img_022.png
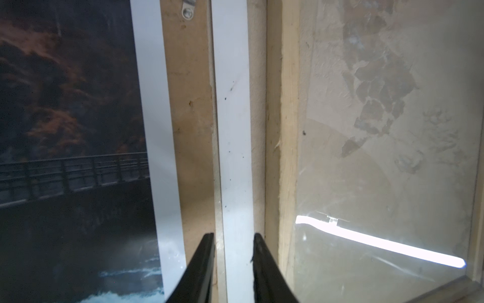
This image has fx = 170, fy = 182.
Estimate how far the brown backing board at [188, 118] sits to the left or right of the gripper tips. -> left: 1.1 in
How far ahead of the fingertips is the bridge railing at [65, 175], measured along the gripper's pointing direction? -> 0.7 in
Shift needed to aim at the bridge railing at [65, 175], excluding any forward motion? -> left: 3.7 in; up: 1.2 in
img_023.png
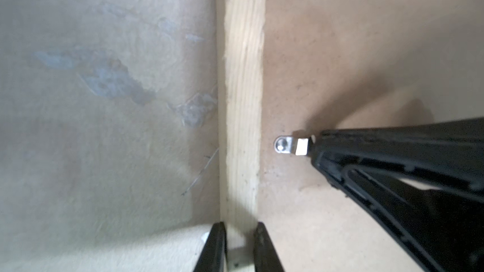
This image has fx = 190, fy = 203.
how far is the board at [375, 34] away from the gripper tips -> 4.5 in
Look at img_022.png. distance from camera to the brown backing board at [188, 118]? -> 4.4 in
